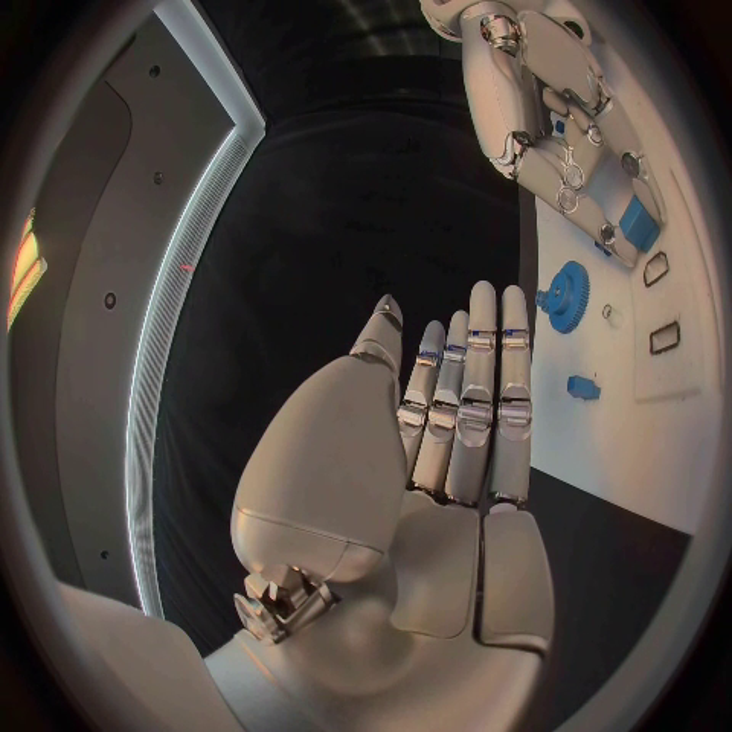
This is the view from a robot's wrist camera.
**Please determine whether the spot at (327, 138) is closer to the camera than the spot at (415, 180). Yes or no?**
no

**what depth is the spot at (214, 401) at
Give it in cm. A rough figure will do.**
72 cm

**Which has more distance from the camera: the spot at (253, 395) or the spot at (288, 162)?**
the spot at (288, 162)

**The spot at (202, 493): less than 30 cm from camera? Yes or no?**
no

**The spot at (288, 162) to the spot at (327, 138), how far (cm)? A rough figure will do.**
22 cm

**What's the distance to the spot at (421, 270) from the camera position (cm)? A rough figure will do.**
61 cm

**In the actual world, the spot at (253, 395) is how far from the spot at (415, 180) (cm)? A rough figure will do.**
88 cm

